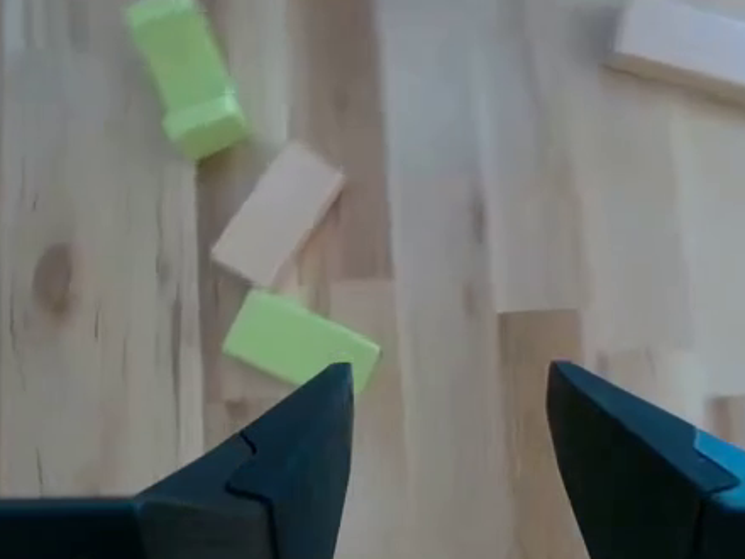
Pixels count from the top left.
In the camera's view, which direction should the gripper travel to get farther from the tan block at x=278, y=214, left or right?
right
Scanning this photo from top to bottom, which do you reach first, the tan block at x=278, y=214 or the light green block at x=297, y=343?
the tan block
